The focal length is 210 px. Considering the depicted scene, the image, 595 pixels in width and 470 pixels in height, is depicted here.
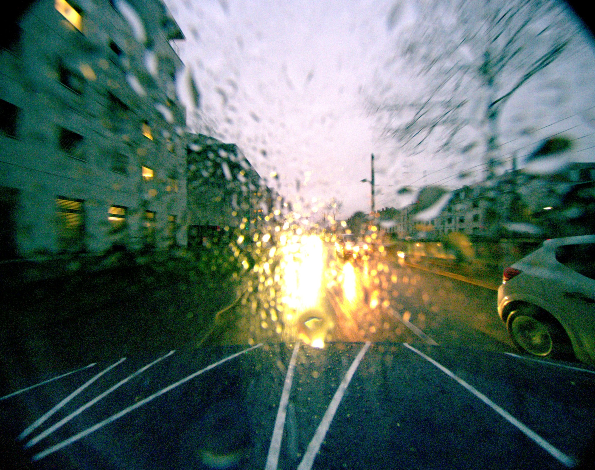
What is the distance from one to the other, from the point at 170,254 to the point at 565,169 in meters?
58.2

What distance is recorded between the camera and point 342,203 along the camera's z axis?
4338cm

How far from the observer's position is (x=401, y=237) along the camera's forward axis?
60.8m

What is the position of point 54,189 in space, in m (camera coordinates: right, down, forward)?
(-11.76, -2.29, 10.05)

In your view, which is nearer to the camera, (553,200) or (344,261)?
(553,200)

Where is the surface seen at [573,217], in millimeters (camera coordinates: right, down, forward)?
(5984, -424, 4552)

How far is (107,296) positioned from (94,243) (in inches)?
389

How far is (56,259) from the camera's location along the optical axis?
10148mm

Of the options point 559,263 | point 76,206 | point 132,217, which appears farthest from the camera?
point 132,217

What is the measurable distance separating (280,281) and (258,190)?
210 ft

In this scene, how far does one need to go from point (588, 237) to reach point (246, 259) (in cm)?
1191

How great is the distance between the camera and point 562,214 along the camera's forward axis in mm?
4736

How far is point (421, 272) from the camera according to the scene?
866 cm

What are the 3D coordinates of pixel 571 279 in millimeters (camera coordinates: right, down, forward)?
(2826, 432, 2164)

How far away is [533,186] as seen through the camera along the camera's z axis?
3486 centimetres

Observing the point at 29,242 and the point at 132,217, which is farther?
the point at 132,217

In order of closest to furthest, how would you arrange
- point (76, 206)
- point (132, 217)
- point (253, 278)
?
point (253, 278), point (76, 206), point (132, 217)

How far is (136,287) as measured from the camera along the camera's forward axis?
19.6 feet

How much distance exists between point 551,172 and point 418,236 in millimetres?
24513

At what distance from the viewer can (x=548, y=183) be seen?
112 feet

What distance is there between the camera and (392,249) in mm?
19254

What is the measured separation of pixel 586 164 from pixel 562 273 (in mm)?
61850

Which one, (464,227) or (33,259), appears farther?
(464,227)
